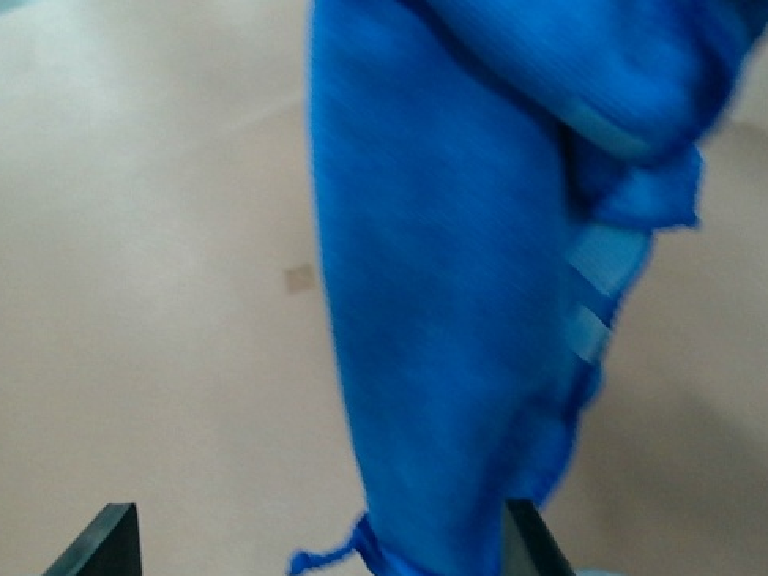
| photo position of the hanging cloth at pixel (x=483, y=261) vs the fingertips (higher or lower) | Higher. |
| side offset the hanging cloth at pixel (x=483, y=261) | 4.2 cm right. |
